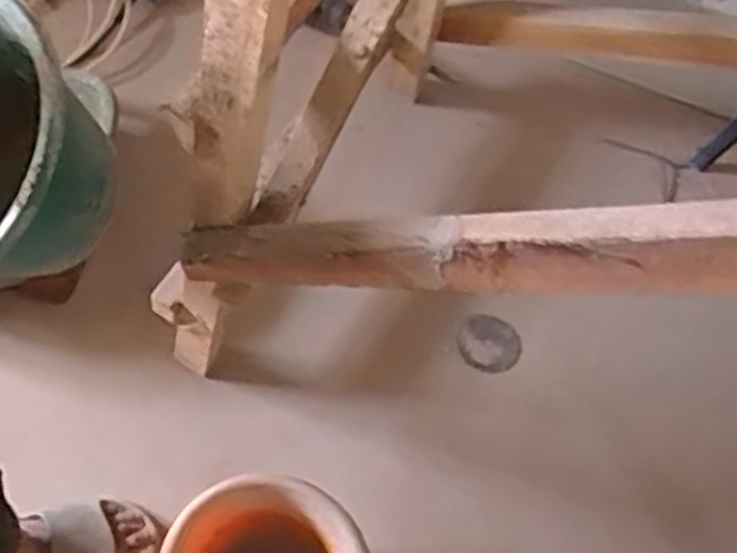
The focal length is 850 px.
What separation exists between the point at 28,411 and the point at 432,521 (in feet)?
1.895

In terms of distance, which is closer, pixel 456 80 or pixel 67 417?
pixel 67 417

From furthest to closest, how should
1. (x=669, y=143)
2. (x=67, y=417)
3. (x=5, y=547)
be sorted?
(x=669, y=143), (x=67, y=417), (x=5, y=547)

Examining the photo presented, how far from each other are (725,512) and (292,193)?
726 mm

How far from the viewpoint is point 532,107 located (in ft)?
4.639

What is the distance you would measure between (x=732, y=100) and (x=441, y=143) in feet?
1.405

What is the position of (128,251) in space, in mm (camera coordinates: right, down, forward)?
(-374, -39, 1285)

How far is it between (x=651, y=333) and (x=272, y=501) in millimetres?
552

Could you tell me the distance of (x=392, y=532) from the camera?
114.2cm

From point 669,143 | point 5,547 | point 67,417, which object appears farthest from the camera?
point 669,143

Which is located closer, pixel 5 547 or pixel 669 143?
pixel 5 547

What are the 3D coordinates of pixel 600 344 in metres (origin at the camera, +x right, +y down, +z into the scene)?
(0.309, 0.094, 1.200)

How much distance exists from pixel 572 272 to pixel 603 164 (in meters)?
0.818

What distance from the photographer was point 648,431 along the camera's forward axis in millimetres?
1189

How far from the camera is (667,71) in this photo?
4.400 ft

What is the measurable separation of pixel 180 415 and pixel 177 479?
0.091 m

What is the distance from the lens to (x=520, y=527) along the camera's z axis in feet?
3.789

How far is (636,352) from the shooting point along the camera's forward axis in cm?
119.3

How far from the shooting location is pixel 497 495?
3.828ft

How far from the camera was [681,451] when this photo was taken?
1.187 meters

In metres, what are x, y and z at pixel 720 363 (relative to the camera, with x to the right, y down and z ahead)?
(0.461, 0.117, 1.197)

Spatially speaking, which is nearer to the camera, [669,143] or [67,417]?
[67,417]

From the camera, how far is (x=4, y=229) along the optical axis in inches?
24.24
